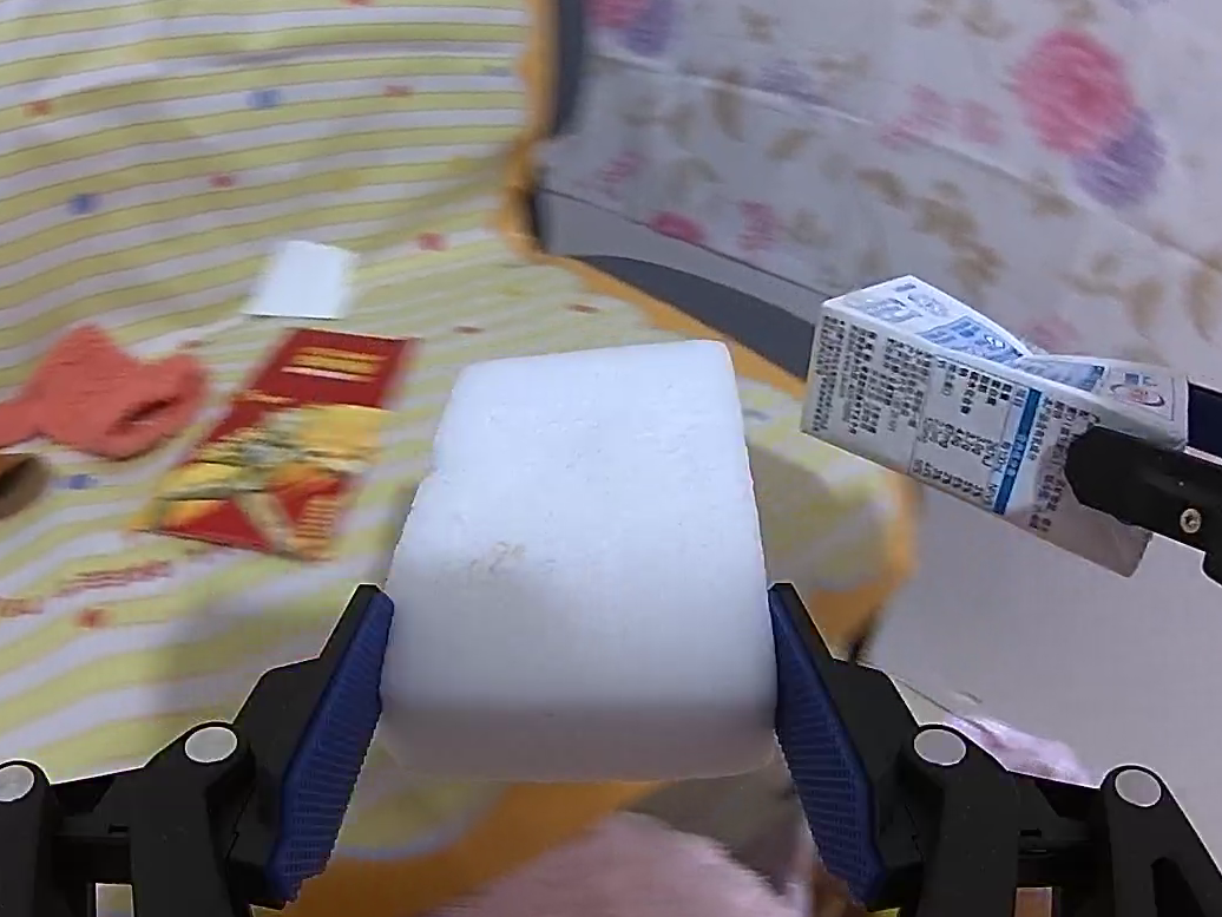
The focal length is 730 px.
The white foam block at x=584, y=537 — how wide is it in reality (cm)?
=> It measures about 6.4 cm.
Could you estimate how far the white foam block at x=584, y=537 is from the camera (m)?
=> The camera is 0.124 m from the white foam block at x=584, y=537.
